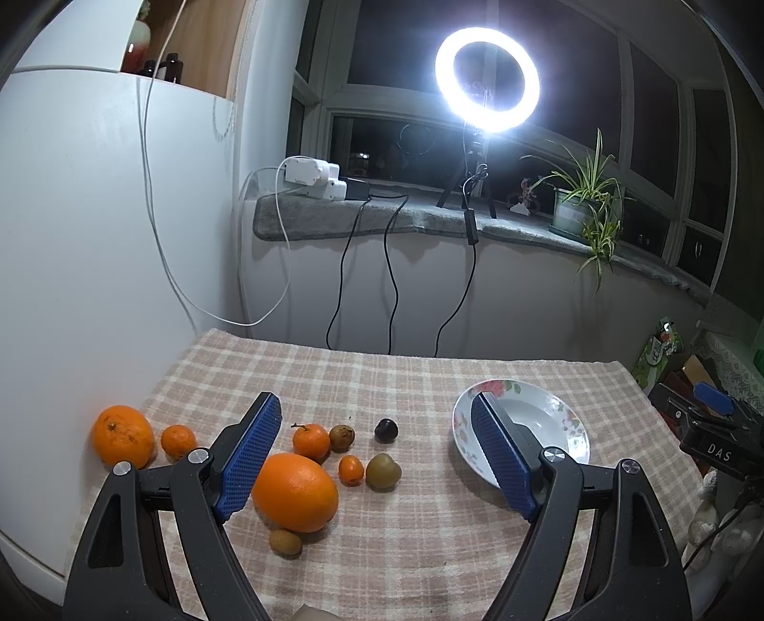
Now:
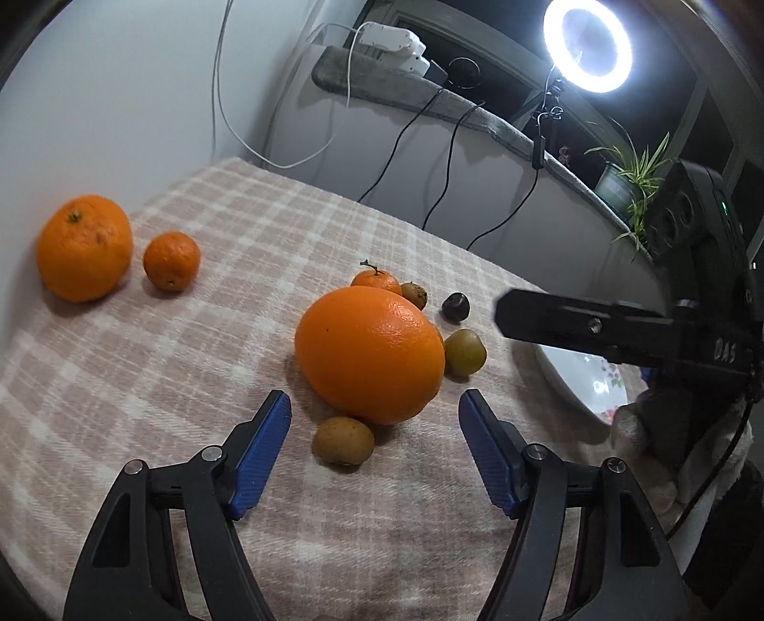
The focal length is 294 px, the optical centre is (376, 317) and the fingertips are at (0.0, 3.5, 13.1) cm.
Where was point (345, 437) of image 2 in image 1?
[278, 541]
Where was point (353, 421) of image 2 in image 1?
[285, 532]
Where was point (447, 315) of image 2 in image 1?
[379, 438]
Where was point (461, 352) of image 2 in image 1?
[379, 472]
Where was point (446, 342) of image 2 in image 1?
[367, 466]
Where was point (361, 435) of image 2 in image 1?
[288, 539]
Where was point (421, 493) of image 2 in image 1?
[341, 571]
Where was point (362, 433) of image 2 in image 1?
[288, 538]
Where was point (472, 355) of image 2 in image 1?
[388, 472]
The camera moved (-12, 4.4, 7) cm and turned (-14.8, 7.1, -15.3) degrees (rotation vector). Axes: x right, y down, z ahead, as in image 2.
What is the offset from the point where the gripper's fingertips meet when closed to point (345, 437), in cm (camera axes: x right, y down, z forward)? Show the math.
In image 1: (278, 541)
Lens distortion: too large to triangulate
Estimated depth ≈ 12.0 cm
Right of the camera ≈ -1.4 cm
Down from the camera ≈ 5.2 cm
Offset = (right, down, depth) - fingertips = (-1.4, 5.2, 12.0) - (0.0, 3.5, 13.1) = (-1.4, 1.7, -1.1) cm
Between the fingers? maybe
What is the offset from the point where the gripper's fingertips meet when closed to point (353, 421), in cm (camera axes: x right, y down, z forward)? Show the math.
In image 1: (285, 532)
Lens distortion: too large to triangulate
Estimated depth ≈ 12.7 cm
Right of the camera ≈ -1.0 cm
Down from the camera ≈ 4.7 cm
Offset = (right, down, depth) - fingertips = (-1.0, 4.7, 12.7) - (0.0, 3.5, 13.1) = (-1.0, 1.2, -0.4) cm
Between the fingers? maybe
